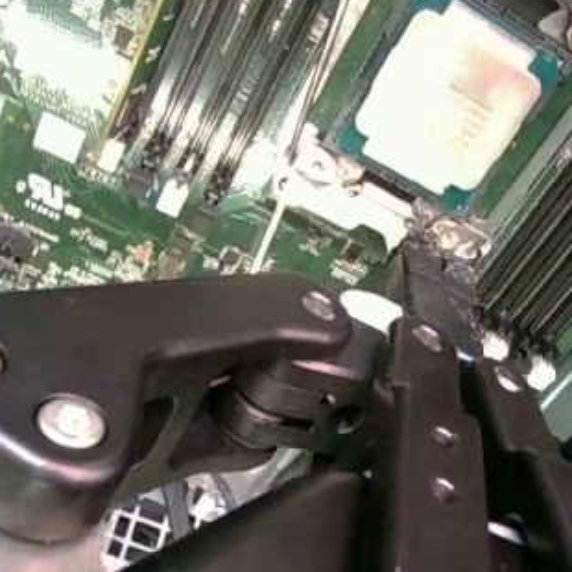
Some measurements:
[request] Should the cpu be slid right or left to be centred horizontally, assuming the camera doesn't move?
[A] right
[B] left
[reply] B
[request] Is the cpu too wide to fit between gripper fingers that open to 7 cm?
[A] Yes
[B] No
[reply] B
